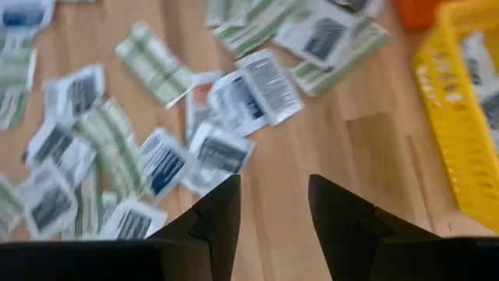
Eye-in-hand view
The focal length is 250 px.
Q1. Figure out the distance from the fingertips to the white sachet seen at column 75, row 92.
A1. about 8 inches

Q2. How far are the tips of the gripper jaws from the dark printed label seen at column 137, row 222?
A2. about 6 inches

Q3. The yellow basket seen at column 456, row 114 - up or down from the gripper's centerline in the wrist image?
A3. up

Q4. How far is the yellow basket seen at column 456, row 114 displaced sideways from the gripper fingers?
A4. right by 5 inches

Q5. Would the hand remain short of the yellow basket seen at column 456, row 114 following a 1.8 inches forward move along its axis? Return a boolean.
A5. true

